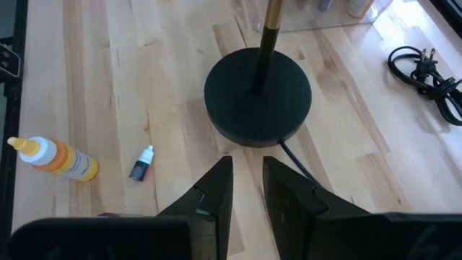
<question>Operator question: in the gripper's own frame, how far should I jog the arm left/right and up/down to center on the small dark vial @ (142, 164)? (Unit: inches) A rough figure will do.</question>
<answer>5 to the left, 4 down</answer>
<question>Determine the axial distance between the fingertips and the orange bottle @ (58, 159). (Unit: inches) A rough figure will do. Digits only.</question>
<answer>5</answer>
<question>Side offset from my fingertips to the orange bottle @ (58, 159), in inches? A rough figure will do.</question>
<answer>8 to the left</answer>
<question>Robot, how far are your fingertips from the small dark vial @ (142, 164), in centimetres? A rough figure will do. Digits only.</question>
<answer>23</answer>
